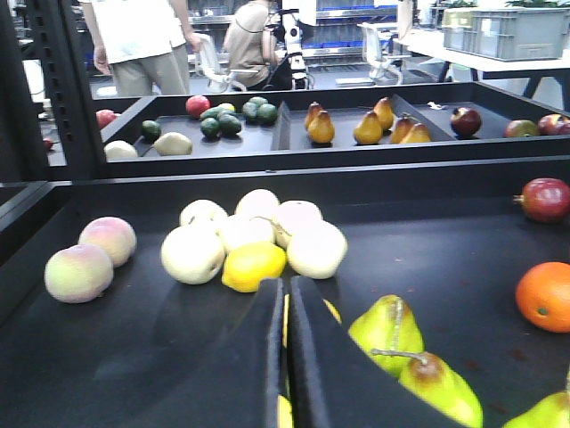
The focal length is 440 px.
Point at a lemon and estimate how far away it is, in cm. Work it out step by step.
Position in the image: (258, 260)
Edge pixels: (224, 283), (280, 247)
Size in the image = √((280 - 224)² + (283 - 247)²) = 67 px
Actual size ≈ 9.0 cm
Distance from the camera = focal length × actual size / size in the image = 440 × 9.0 / 67 = 59.1 cm
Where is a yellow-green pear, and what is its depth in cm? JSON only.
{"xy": [386, 325], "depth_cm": 42.6}
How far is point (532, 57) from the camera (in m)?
2.111
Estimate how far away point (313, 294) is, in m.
0.102
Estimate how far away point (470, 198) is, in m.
0.864
